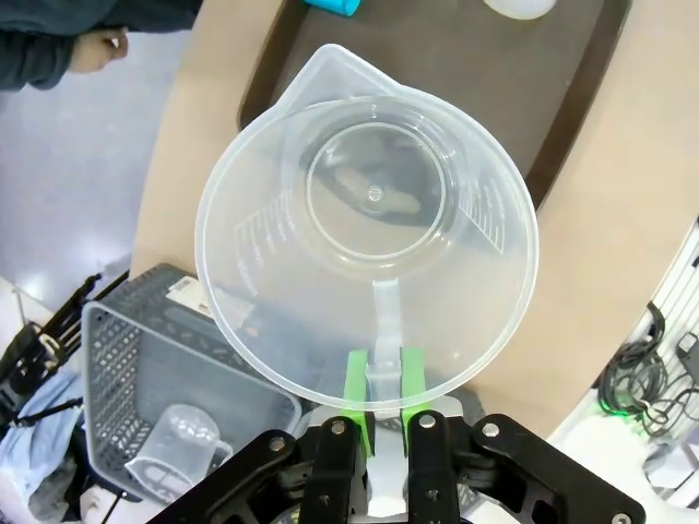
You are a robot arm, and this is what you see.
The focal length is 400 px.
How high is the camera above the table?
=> 38 cm.
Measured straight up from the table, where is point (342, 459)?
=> 31 cm.
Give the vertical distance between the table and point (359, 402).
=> 29 cm.
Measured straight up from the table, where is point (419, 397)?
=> 28 cm.
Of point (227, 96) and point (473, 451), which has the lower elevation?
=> Point (227, 96).
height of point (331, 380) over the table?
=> 27 cm.
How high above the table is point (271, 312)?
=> 25 cm.
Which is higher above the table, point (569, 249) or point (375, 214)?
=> Point (375, 214).
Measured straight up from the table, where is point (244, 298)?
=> 26 cm.
